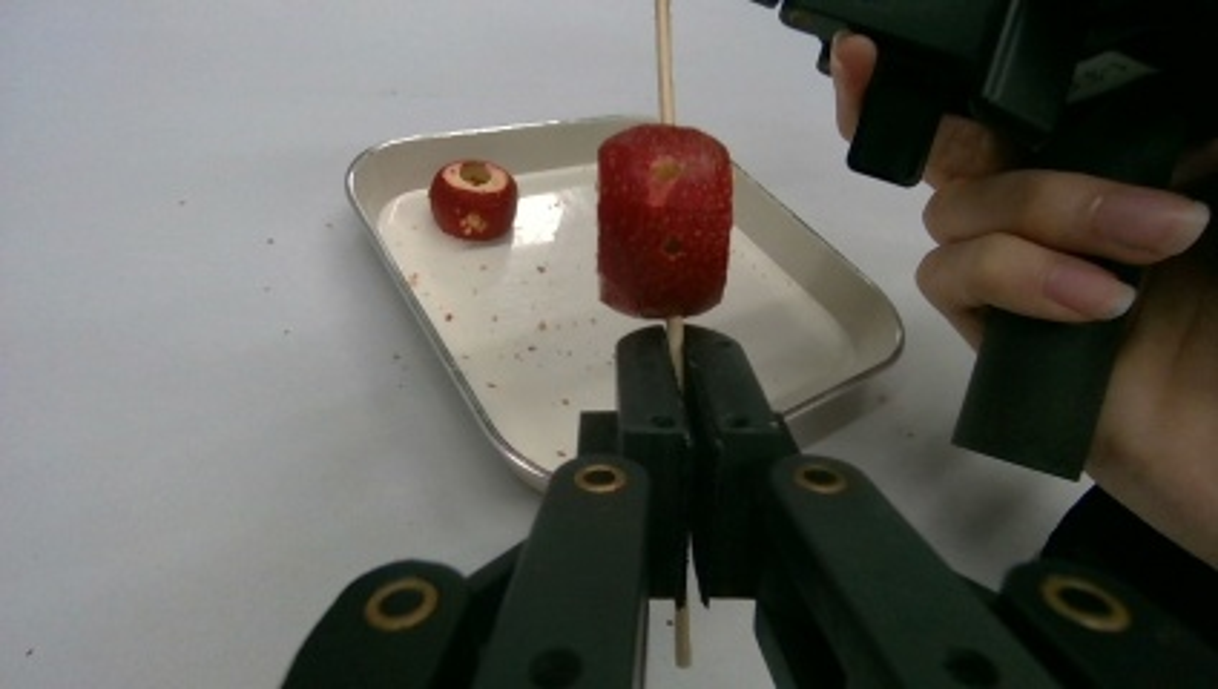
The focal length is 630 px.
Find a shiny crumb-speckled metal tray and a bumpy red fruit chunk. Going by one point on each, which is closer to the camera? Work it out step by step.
Shiny crumb-speckled metal tray: pixel (840, 308), depth ≈ 22.7 cm
Bumpy red fruit chunk: pixel (662, 219), depth ≈ 7.9 cm
Depths: 7.9 < 22.7
Answer: bumpy red fruit chunk
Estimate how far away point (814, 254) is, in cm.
23.3
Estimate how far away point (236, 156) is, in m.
0.217
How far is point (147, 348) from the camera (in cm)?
15.8
